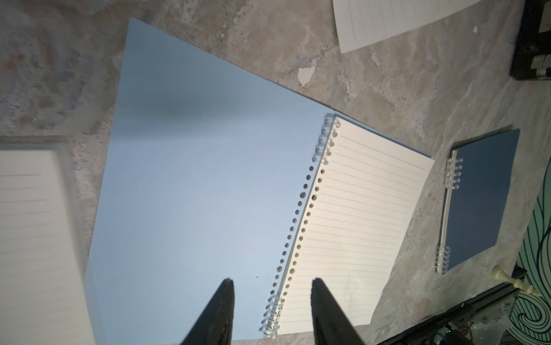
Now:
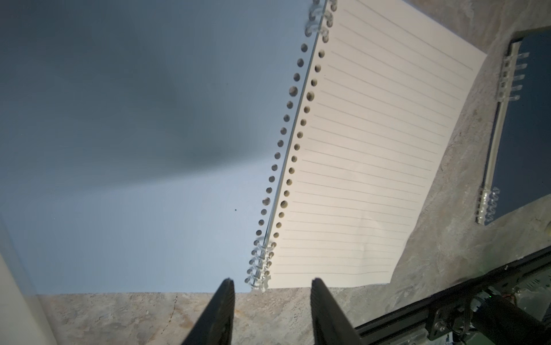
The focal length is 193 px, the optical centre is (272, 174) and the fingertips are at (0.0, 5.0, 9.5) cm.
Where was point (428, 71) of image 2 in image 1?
[395, 173]
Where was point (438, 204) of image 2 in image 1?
[406, 260]
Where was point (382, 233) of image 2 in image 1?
[363, 285]
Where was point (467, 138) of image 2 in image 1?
[425, 212]
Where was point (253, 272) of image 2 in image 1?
[266, 322]
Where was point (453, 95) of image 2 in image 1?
[413, 187]
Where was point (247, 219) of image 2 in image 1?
[264, 283]
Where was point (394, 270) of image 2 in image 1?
[373, 313]
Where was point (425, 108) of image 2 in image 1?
[393, 196]
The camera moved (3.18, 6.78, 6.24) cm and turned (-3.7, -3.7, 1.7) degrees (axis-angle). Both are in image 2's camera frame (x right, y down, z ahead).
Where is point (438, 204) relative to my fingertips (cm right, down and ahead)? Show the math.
Match in image 1: (406, 260)
Lens distortion: small, but non-square pixels can throw off triangulation
Depth ≈ 23.7 cm
Right of the camera ≈ 20.4 cm
Down from the camera ≈ 3.4 cm
From the fingertips = (right, down, depth) − fingertips = (20.4, 3.4, 23.7) − (0.0, 5.0, 9.5) = (20.4, -1.6, 14.2) cm
Would the fingertips close on that exact spot? no
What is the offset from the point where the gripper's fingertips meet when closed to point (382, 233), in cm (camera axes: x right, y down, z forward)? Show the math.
Match in image 1: (363, 285)
Lens distortion: small, but non-square pixels can throw off triangulation
Depth ≈ 22.5 cm
Right of the camera ≈ 12.8 cm
Down from the camera ≈ 6.3 cm
From the fingertips = (right, down, depth) − fingertips = (12.8, 6.3, 22.5) − (0.0, 5.0, 9.5) = (12.8, 1.3, 13.0) cm
Would the fingertips close on that exact spot? no
